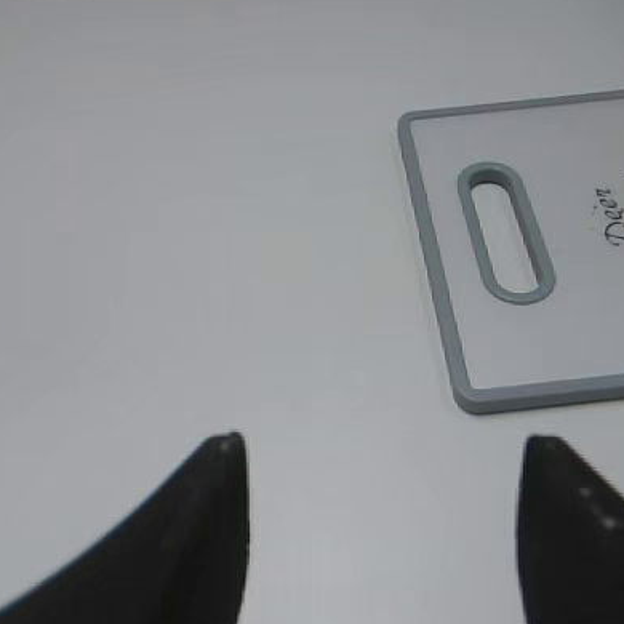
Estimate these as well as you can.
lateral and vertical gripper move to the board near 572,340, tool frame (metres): right 0.100; down 0.093
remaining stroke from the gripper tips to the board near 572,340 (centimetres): 26.0
